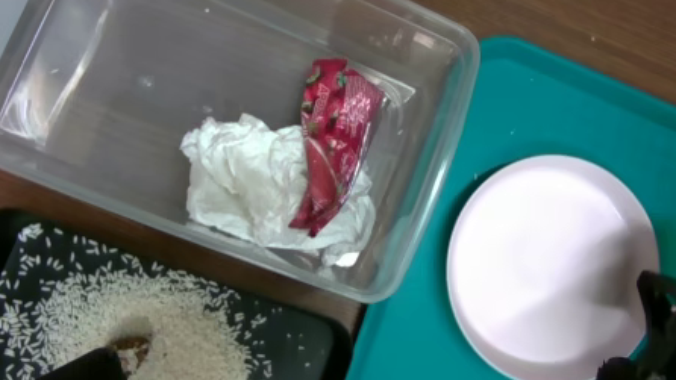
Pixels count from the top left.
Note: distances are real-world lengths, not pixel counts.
**Question:** Can you estimate how far point (604, 121) is from point (405, 252)? Answer in a sentence.
**Answer:** It comes to 25.0 centimeters.

**Question:** How far away does point (405, 252) sit from the point where this was shot? Answer in a sentence.
**Answer:** The depth is 29.5 centimeters.

**Question:** What distance separates point (425, 177) from point (664, 233)? Answer in a sentence.
**Answer:** The distance is about 26.0 centimeters.

**Question:** Which is more close to camera, point (664, 233) or point (425, 177)? Tell me briefly.
**Answer:** Closer: point (425, 177)

**Question:** Point (670, 221) — depth? Tell me briefly.
**Answer:** Around 42.0 centimeters.

**Question:** From the viewpoint of this shot, is point (604, 121) under 80 centimeters away? Return a boolean.
**Answer:** true

